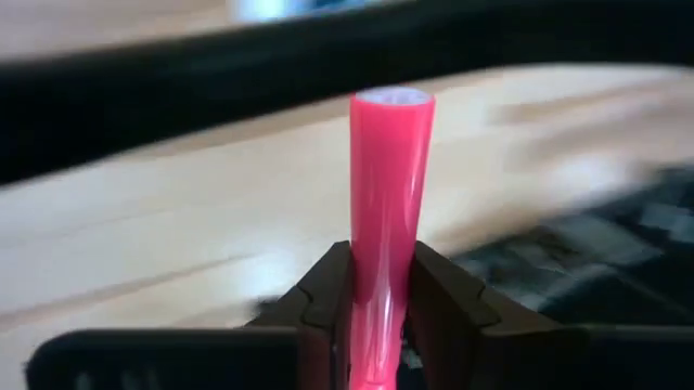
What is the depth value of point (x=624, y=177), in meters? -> 0.322 m.
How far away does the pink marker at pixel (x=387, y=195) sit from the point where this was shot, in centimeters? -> 8.3 cm.
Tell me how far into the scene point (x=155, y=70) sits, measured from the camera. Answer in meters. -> 0.149 m.
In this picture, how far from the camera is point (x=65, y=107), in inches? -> 5.7 in.
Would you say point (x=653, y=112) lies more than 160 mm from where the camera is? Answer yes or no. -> Yes.
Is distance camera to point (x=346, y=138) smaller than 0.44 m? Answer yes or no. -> Yes.
